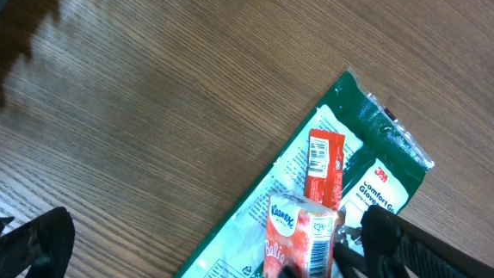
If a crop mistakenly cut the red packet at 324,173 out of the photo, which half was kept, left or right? left
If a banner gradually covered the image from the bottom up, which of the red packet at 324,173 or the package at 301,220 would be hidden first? the package
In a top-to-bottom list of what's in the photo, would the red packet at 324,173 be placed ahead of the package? yes
